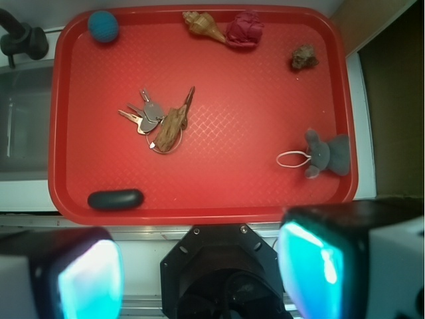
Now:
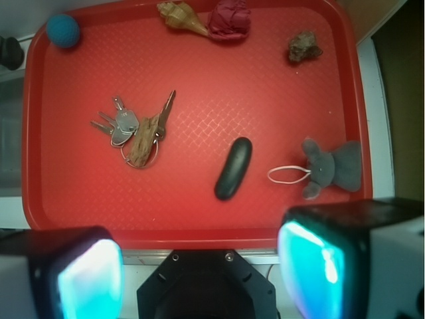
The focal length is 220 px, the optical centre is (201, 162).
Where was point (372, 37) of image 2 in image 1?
[358, 52]
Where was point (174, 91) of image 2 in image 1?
[193, 87]
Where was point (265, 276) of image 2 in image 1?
[272, 246]
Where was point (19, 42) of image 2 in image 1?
[45, 33]
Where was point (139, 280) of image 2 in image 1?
[160, 255]
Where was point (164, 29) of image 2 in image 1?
[186, 34]
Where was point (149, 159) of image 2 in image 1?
[173, 145]
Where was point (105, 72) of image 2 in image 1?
[132, 67]
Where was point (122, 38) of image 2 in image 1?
[148, 39]
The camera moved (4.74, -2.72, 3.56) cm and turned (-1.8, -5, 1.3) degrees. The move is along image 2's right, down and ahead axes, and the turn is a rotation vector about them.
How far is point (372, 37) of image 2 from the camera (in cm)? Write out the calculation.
Match in image 1: (358, 52)
Lens distortion: too large to triangulate
Estimated depth ≈ 24.9 cm
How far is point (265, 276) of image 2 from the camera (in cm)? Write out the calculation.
Match in image 1: (272, 246)
Lens distortion: small
Without the rotation = (272, 246) rotated by (1.8, 5, -1.3) degrees = (295, 239)
Parallax in y = 239 − 276 = -37 px
Pixels from centre = 239 − 162 = 77 px
Depth = (focal length × move down − pixels from centre × move ahead) / parallax = (220 × (-2.72) − 77 × 3.56) / (-37) = (-598.4 − 274.12) / (-37) = -872.52 / (-37) = 23.6 cm
